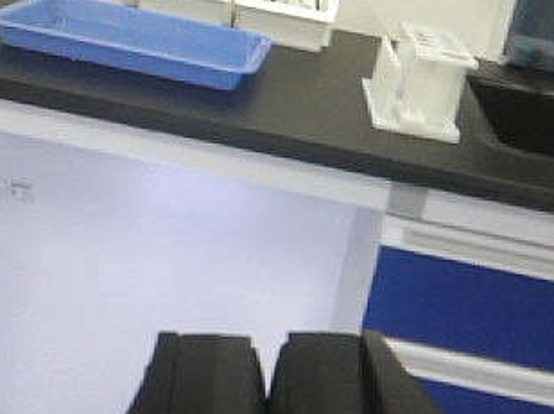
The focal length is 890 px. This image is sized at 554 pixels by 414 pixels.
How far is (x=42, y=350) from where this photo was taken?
1.457m

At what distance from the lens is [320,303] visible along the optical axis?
1.385 m

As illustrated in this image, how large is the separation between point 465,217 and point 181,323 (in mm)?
637

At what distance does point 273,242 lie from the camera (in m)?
1.361

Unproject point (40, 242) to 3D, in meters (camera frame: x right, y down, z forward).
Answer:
(-0.370, 0.056, 1.393)

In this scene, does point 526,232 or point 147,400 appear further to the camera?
point 526,232

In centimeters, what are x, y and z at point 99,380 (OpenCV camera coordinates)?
(-29.0, 28.4, 146.7)

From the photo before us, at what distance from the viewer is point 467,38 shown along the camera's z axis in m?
1.585

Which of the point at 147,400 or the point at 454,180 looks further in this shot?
the point at 454,180

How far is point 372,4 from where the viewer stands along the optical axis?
158.0 cm

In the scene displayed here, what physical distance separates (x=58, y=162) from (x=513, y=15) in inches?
32.17

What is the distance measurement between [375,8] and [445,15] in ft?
0.410

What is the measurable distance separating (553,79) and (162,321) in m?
0.755

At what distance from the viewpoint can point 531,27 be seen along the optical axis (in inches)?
60.67

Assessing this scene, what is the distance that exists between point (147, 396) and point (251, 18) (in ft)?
4.181

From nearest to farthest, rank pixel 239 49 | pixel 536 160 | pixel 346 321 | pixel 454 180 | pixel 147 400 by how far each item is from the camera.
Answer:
pixel 147 400 → pixel 454 180 → pixel 536 160 → pixel 346 321 → pixel 239 49

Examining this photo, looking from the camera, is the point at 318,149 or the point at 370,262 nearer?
the point at 318,149

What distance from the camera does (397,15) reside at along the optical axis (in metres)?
1.583

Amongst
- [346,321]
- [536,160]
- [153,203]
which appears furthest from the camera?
[153,203]

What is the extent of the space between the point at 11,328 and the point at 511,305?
0.836m

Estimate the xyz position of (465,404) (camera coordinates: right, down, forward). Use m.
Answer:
(0.212, 0.223, 1.021)

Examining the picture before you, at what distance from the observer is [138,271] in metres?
1.396

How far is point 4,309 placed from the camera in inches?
56.55
